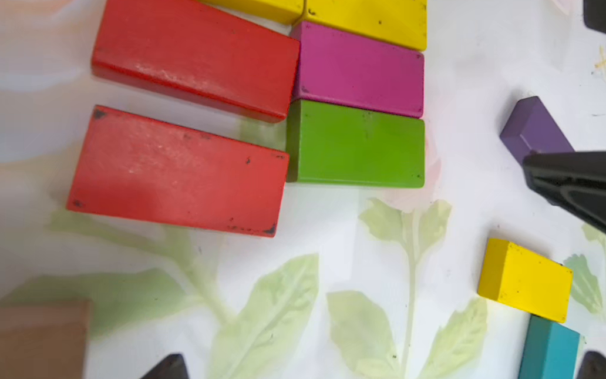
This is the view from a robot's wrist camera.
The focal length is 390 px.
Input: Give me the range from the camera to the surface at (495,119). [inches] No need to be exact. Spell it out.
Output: Eight inches
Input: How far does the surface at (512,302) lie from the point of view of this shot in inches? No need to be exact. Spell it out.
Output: Eight inches
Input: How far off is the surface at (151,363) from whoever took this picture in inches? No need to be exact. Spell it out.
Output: Six inches
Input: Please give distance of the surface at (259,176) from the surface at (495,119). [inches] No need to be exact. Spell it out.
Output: Six inches
